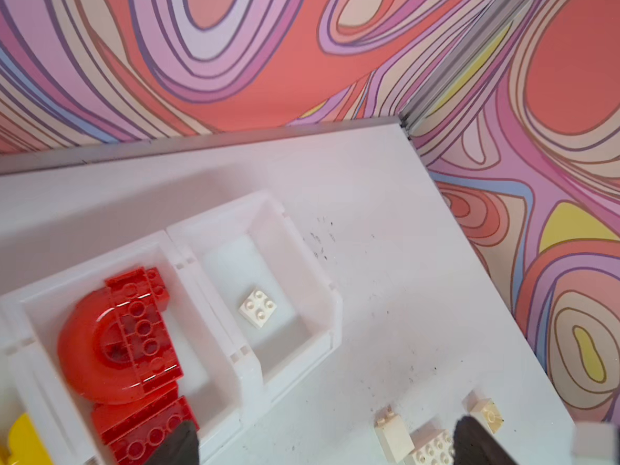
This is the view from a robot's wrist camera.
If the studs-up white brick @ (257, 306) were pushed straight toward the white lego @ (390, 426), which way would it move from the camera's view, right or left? right
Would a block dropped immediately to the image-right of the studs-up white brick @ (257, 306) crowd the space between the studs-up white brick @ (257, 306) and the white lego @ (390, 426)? yes
